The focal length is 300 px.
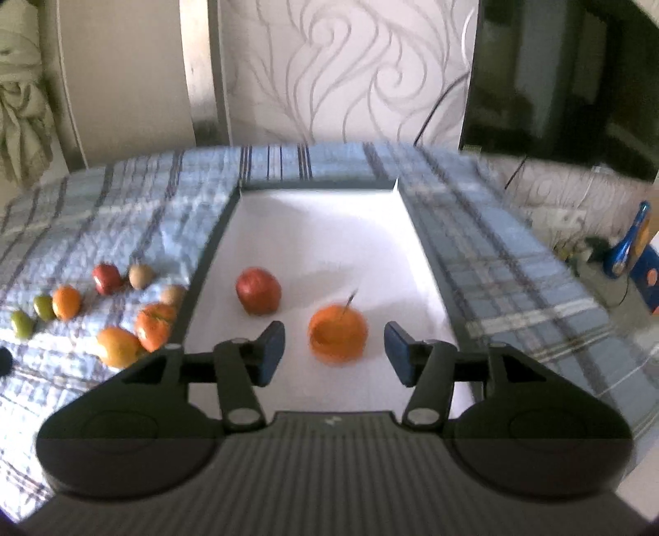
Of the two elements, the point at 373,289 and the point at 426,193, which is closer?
the point at 373,289

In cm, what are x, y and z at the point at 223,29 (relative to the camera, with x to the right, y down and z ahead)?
(-20.0, -40.4, 41.7)

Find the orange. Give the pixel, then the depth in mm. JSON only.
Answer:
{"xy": [338, 334], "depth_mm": 177}

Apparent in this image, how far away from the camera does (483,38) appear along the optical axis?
39.0 centimetres

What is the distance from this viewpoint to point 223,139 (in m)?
0.52

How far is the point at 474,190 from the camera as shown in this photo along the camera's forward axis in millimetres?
382

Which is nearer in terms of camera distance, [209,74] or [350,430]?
[350,430]

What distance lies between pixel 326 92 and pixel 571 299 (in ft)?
1.72

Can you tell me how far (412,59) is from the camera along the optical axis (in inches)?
19.39

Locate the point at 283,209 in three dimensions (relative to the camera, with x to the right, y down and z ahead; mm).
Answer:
(-53, -47, 320)

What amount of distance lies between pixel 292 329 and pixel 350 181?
171 millimetres

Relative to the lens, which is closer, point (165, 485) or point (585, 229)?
point (165, 485)

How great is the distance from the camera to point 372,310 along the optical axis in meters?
0.23

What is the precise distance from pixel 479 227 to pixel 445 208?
4.9 centimetres

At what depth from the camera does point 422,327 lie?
0.706ft

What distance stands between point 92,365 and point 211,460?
0.23 metres

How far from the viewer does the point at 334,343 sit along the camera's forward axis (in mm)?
176

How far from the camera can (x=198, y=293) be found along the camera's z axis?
0.20 metres

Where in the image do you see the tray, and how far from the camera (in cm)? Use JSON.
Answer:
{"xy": [428, 264], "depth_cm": 22.4}
